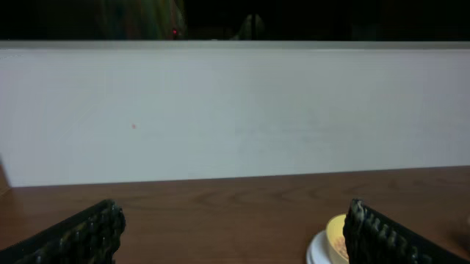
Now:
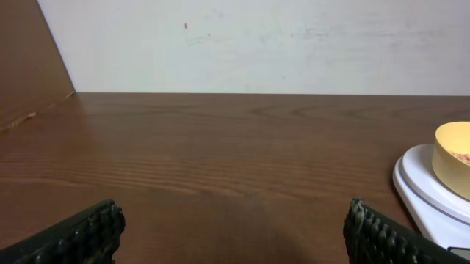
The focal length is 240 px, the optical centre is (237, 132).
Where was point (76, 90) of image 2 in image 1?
[12, 185]
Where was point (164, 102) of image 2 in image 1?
[111, 195]
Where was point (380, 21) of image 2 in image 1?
[292, 121]
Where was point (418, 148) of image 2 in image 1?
[322, 235]
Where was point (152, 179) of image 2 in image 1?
out of view
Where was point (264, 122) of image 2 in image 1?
[207, 213]
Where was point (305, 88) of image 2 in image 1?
[241, 172]
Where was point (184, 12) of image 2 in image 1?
[132, 115]
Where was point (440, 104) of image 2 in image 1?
[343, 181]
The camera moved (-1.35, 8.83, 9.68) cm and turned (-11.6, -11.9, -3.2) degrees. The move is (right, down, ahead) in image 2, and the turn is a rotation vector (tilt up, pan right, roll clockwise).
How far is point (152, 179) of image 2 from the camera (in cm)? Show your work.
In image 1: out of view, so can't triangulate
Estimated depth ≈ 34.5 cm
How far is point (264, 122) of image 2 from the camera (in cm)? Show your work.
In image 1: (207, 213)
Lens distortion: small
Corrected for the turn = (207, 213) rotated by (11.6, 11.9, 3.2) degrees = (254, 161)
Shift in y = 161 − 122 = 39 px
Pixels from centre = 161 − 132 = 29 px
Depth = (focal length × move down − pixels from centre × move ahead) ÷ shift = (240 × 8.83 − 29 × 9.68) ÷ 39 = (2119.2 − 280.72) ÷ 39 = 1838.48 ÷ 39 = 47.1 cm
